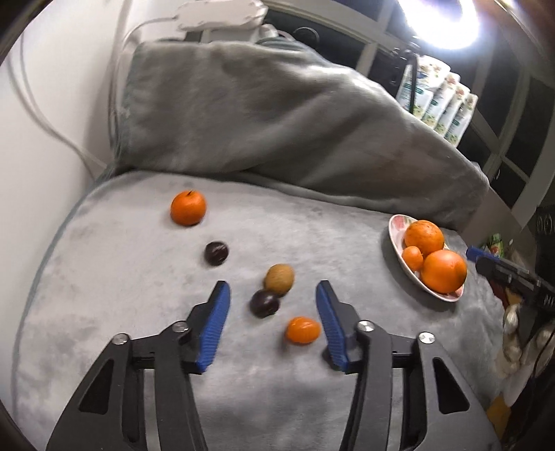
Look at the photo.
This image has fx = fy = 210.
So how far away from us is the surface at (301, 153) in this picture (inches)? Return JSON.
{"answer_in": 11.6}
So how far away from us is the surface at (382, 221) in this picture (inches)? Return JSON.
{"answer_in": 13.7}
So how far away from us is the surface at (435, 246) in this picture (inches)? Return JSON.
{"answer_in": 10.1}
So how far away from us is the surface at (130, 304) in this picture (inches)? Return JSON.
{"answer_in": 5.6}
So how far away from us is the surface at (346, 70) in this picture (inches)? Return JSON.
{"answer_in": 9.3}
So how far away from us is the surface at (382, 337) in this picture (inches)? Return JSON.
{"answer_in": 2.6}
